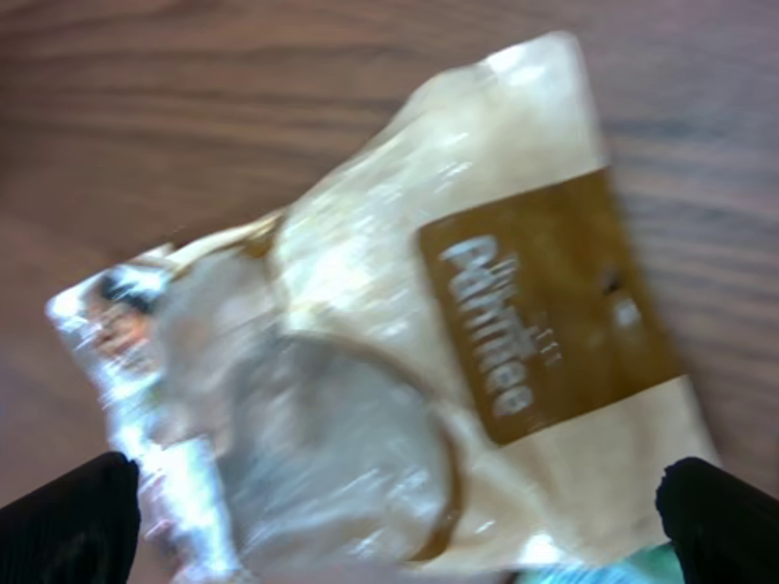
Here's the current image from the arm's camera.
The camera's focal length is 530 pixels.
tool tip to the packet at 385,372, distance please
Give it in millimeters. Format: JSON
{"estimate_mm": 65}
